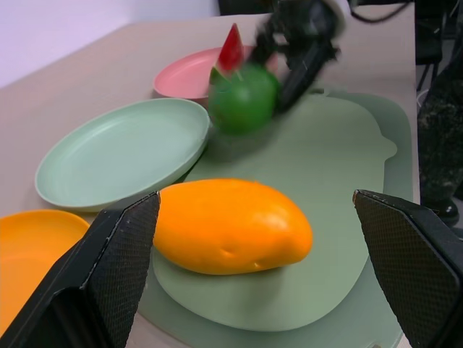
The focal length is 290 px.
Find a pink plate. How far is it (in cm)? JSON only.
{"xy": [184, 79], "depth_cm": 44.3}
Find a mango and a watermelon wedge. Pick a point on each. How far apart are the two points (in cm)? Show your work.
Mango: at (221, 226), depth ~ 16.8 cm
Watermelon wedge: at (226, 65), depth ~ 38.9 cm
Gap in the image plane ~ 18.1 cm
Depth gap = 38.9 - 16.8 = 22.1 cm
Straight-line distance = sqrt(gap in the image plane**2 + depth gap**2) = sqrt(18.1**2 + 22.1**2) = 28.6 cm
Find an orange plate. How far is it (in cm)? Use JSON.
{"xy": [36, 237], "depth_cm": 23.7}
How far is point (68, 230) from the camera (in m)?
0.225
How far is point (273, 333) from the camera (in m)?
0.161
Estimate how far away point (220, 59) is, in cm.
40.2
